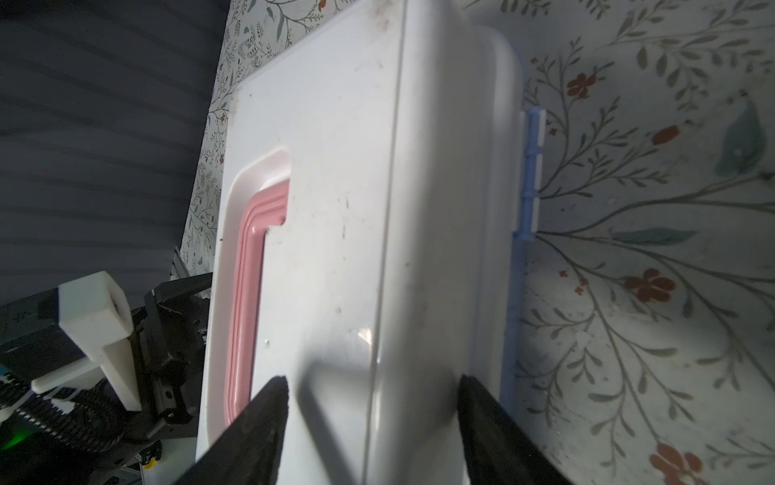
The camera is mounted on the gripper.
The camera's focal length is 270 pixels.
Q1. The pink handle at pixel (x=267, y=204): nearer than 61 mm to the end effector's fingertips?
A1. No.

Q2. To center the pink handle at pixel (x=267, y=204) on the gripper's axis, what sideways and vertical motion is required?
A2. 48 mm left and 43 mm up.

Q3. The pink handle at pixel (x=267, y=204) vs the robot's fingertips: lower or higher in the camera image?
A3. Higher.

